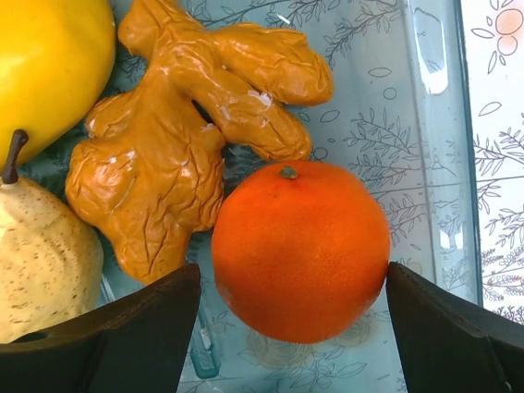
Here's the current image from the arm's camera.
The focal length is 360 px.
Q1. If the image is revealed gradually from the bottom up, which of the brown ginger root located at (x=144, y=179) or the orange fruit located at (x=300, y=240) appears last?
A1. the brown ginger root

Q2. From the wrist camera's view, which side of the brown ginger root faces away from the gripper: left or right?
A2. left

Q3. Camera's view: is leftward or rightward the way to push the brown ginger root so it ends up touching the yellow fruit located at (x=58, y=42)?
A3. leftward

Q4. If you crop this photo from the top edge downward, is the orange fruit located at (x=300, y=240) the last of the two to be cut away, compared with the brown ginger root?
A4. yes

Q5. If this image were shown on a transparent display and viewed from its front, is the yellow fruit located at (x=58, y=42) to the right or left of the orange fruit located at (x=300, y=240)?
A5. left

